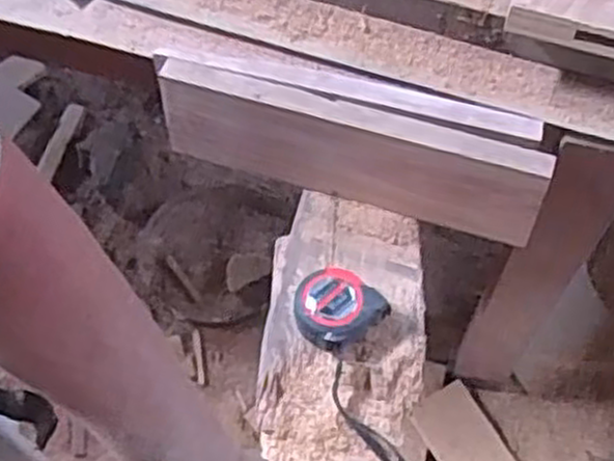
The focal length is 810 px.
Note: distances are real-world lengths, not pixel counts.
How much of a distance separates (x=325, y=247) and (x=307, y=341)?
0.099 meters

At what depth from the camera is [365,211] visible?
0.786 metres

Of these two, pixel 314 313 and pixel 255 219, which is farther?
pixel 255 219

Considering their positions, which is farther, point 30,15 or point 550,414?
point 550,414

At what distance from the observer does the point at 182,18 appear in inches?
32.66

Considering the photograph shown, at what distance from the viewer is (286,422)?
0.685m

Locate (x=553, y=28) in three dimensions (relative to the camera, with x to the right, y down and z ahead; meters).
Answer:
(0.225, -0.185, 0.721)

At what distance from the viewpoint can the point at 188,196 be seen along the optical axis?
64.54 inches

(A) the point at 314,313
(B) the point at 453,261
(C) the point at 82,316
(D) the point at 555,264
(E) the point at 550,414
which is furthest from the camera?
(B) the point at 453,261

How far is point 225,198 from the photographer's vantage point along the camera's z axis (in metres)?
1.649

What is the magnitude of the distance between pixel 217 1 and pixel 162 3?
0.182 ft

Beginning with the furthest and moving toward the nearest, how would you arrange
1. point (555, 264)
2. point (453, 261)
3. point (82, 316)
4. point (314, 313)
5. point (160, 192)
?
point (160, 192)
point (453, 261)
point (555, 264)
point (314, 313)
point (82, 316)

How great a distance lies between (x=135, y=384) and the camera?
489mm

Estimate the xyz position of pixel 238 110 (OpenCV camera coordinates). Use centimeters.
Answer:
(-6.2, -10.9, 73.9)

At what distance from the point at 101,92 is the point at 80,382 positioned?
144.1cm

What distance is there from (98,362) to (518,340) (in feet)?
2.634

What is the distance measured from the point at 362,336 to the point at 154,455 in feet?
0.832

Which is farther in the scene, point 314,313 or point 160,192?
point 160,192

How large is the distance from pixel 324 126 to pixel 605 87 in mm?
295

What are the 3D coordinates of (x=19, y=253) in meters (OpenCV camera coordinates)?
(-0.142, 0.012, 0.413)

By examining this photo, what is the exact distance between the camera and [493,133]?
0.698 m

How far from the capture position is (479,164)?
686 millimetres

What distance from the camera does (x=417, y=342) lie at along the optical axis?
0.712 metres
